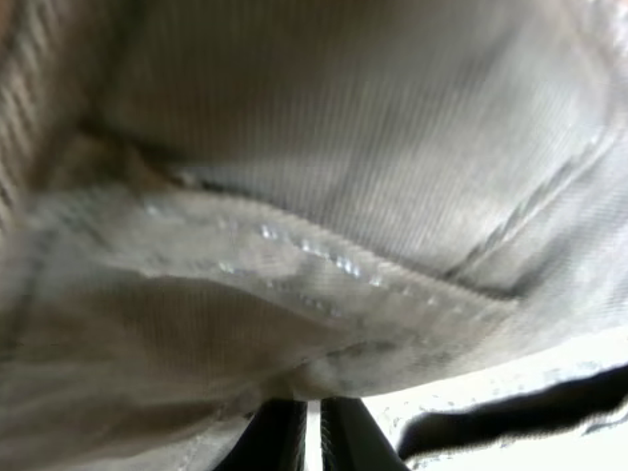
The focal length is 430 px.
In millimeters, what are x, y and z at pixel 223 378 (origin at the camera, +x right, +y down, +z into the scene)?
(-18, 29, 87)

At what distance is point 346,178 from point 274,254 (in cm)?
1.7

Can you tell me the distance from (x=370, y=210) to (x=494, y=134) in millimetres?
26

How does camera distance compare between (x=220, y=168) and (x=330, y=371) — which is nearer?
(x=220, y=168)

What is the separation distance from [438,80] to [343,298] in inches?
1.62

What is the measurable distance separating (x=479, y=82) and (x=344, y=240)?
0.034 m

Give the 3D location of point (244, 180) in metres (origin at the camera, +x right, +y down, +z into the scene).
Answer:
(-0.011, -0.008, 0.067)

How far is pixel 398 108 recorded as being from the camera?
0.223ft

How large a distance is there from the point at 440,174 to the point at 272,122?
3.2 cm

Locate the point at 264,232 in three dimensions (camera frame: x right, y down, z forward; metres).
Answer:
(-0.008, 0.000, 0.070)

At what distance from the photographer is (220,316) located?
0.080m

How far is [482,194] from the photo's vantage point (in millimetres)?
82

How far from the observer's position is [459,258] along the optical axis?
0.289ft

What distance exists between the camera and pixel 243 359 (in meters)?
0.086

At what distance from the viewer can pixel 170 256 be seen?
70 millimetres

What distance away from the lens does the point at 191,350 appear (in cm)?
8.2

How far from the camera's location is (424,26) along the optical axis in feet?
0.204

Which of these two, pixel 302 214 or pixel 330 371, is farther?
pixel 330 371

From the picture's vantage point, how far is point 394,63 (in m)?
0.064
